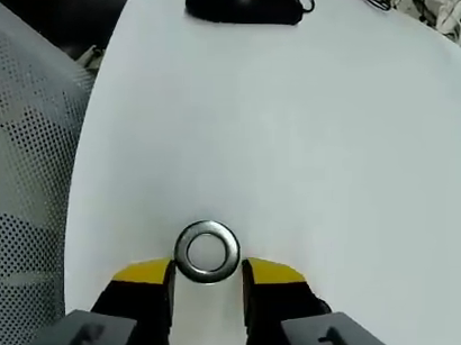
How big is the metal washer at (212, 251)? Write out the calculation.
True span ≈ 3.6 cm
Edge pixels: (174, 251), (240, 251)
Apparent span = 240 − 174 = 66 px
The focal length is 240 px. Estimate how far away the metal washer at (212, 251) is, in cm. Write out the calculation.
Distance = focal length × true span / apparent span = 240 × 3.6 / 66 = 13.1 cm
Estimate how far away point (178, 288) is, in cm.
11.9
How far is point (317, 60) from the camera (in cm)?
17.7
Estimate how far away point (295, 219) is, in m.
0.13
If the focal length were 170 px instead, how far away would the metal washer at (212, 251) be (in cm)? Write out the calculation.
Distance = focal length × true span / apparent span = 170 × 3.6 / 66 = 9.3 cm
